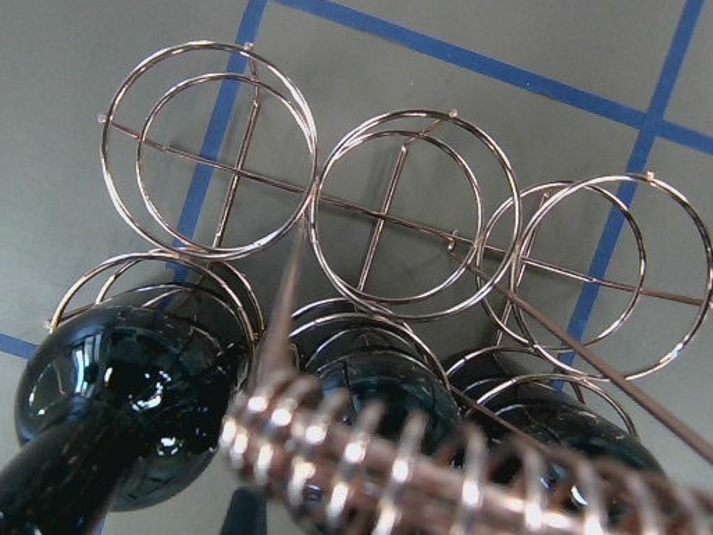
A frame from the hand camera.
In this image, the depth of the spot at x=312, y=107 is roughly 36.6 centimeters.
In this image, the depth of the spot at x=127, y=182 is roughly 36.4 centimeters.
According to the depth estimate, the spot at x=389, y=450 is 16.2 centimeters from the camera.
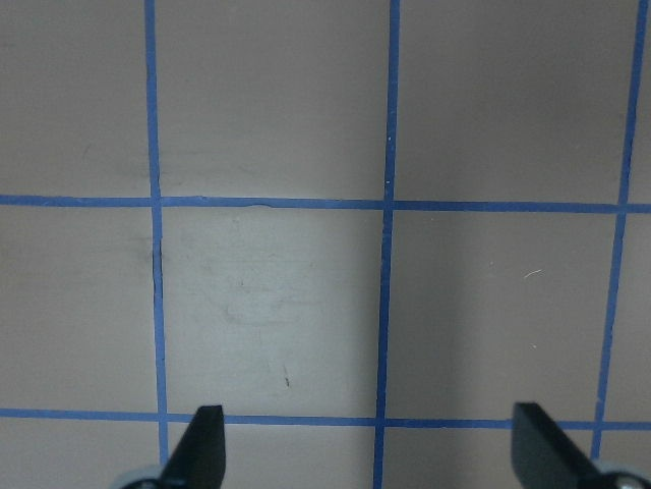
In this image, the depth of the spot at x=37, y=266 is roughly 49.7 centimeters.
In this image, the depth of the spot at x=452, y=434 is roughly 51.9 centimeters.
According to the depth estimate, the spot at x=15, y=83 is 47.1 centimeters from the camera.
